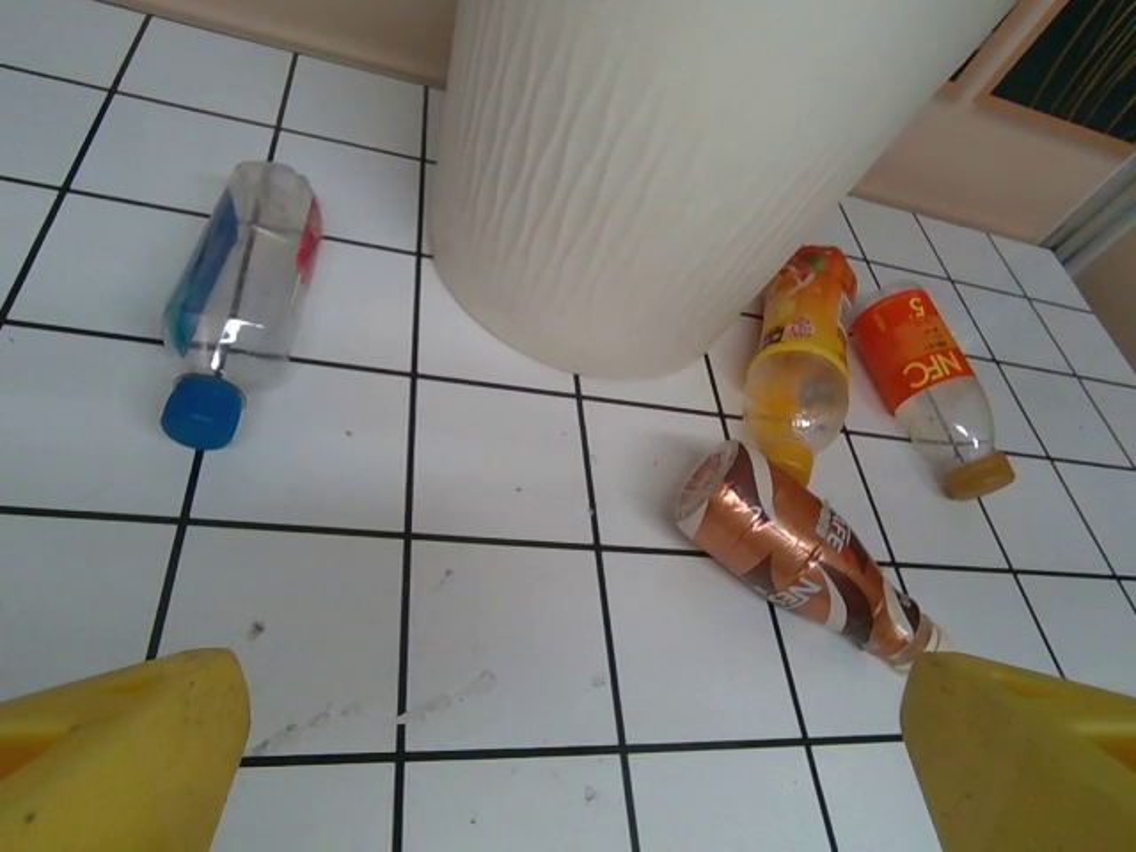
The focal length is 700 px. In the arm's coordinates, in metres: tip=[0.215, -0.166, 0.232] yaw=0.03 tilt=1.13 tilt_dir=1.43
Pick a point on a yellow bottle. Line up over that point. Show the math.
Yellow bottle: pixel (797, 364)
Where the gripper would land: below the picture
Error right in the picture: about 0.211 m
Error up in the picture: about 0.264 m
Picture right, in the arm's axes = (cos(yaw), sin(yaw)) = (cos(0.03), sin(0.03)) = (1.000, 0.030)
Picture up, in the arm's axes = (-sin(yaw), cos(yaw)) = (-0.030, 1.000)
Move = error right * picture right + error up * picture up = 0.211 * (1.000, 0.030) + 0.264 * (-0.030, 1.000) = (0.203, 0.270) m
Goal = tip + move = (0.215, -0.166) + (0.203, 0.270) = (0.418, 0.104) m
Length of the move = sqrt(0.203^2 + 0.270^2) = 0.338 m
Lined up already (within 0.02 m)? 0.338 >= 0.02, so no
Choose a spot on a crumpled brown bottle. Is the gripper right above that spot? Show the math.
Crumpled brown bottle: pixel (799, 560)
Where the gripper would land: below the picture
Error right in the picture: about 0.185 m
Error up in the picture: about 0.130 m
Picture right, in the arm's axes = (cos(yaw), sin(yaw)) = (cos(0.03), sin(0.03)) = (1.000, 0.030)
Picture up, in the arm's axes = (-sin(yaw), cos(yaw)) = (-0.030, 1.000)
Move = error right * picture right + error up * picture up = 0.185 * (1.000, 0.030) + 0.130 * (-0.030, 1.000) = (0.181, 0.136) m
Goal = tip + move = (0.215, -0.166) + (0.181, 0.136) = (0.396, -0.030) m
Length of the move = sqrt(0.181^2 + 0.136^2) = 0.226 m
Lined up (within 0.02 m)? 0.226 >= 0.02, so no
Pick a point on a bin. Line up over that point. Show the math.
Bin: pixel (657, 160)
Where the gripper would land: below the picture
Error right in the picture: about 0.061 m
Error up in the picture: about 0.246 m
Picture right, in the arm's axes = (cos(yaw), sin(yaw)) = (cos(0.03), sin(0.03)) = (1.000, 0.030)
Picture up, in the arm's axes = (-sin(yaw), cos(yaw)) = (-0.030, 1.000)
Move = error right * picture right + error up * picture up = 0.061 * (1.000, 0.030) + 0.246 * (-0.030, 1.000) = (0.054, 0.248) m
Goal = tip + move = (0.215, -0.166) + (0.054, 0.248) = (0.269, 0.082) m
Length of the move = sqrt(0.054^2 + 0.248^2) = 0.254 m
Lined up already (within 0.02 m)? 0.254 >= 0.02, so no
